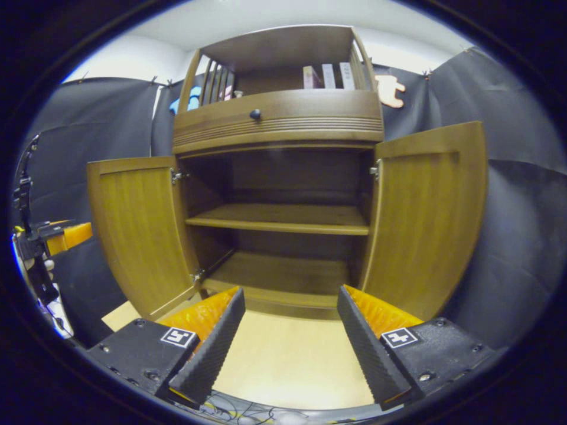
Is it the spot at pixel (377,221) or the spot at pixel (325,185) that's closer to the camera? spot at pixel (377,221)
Q: distance between the spot at pixel (132,229) and the spot at pixel (364,326)? Give it in centimeters. Number only. 52.1
Does the spot at pixel (142,252) fall at a range of less than 60 centimeters from the camera? yes
What's the camera depth reading for the spot at pixel (319,121)? Give it in centimeters. Number only. 37.7
how far the spot at pixel (377,221) from the spot at pixel (325,185)
Give it in centimeters. Number only. 41.9
If I'm looking through this camera, how far away is the spot at pixel (364,326)? Give it in centimeters. Number only. 8.0
Compute the norm of the vector from the spot at pixel (142,252) to the spot at pixel (319,121). Give it in centimeters. Number only. 58.8
